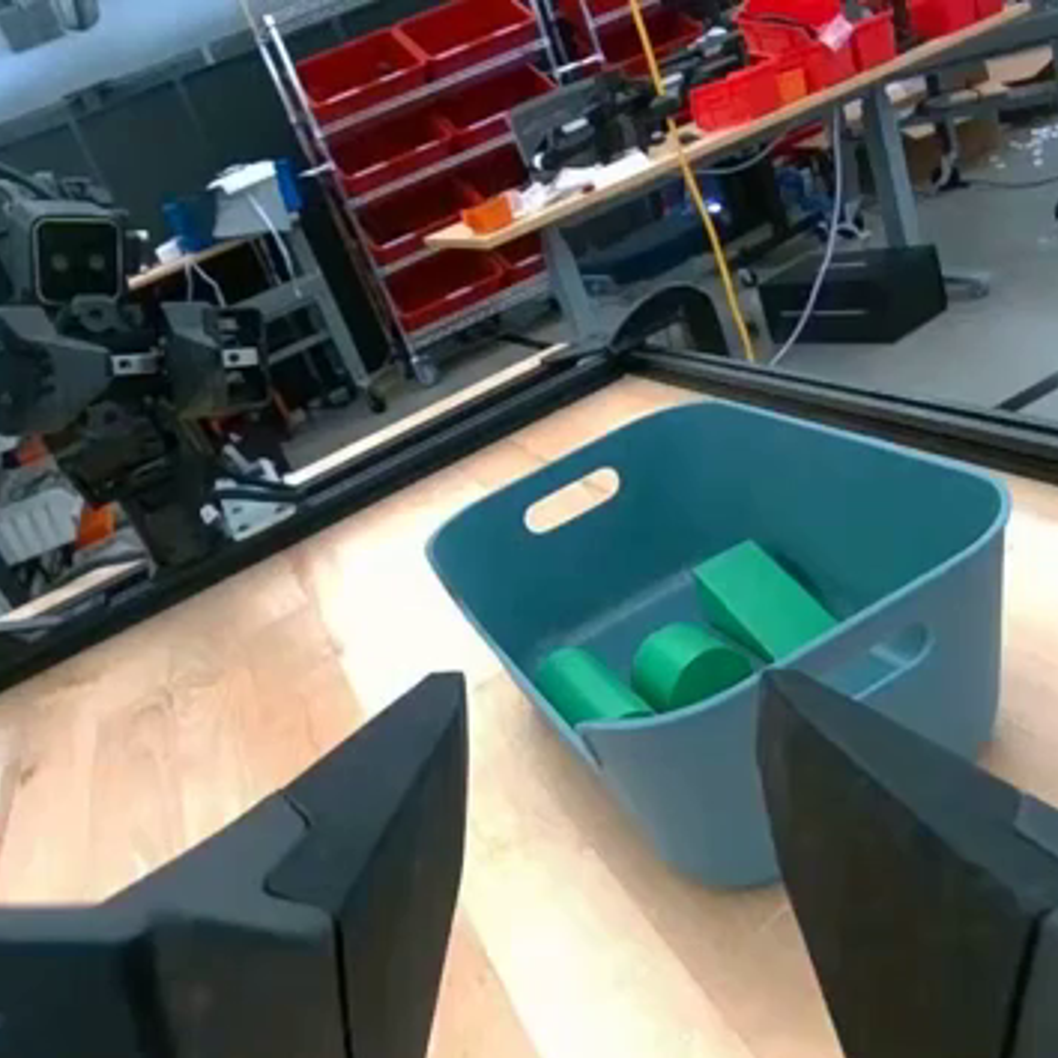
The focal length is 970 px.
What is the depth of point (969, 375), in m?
2.488
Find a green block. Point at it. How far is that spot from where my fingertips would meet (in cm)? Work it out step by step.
Where the fingertips would meet: at (608, 705), depth ≈ 10.9 cm
Green block: at (760, 608), depth ≈ 37.3 cm
Forward = object depth - fingertip depth = 37.3 - 10.9 = 26.4 cm
Right of the fingertips ≈ 8.5 cm
Down from the fingertips ≈ 0.7 cm
Straight-line distance = sqrt(forward^2 + right^2 + down^2) = sqrt(26.4^2 + 8.5^2 + 0.7^2) = 27.7 cm
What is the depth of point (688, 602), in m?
0.434
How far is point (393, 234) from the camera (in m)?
3.939
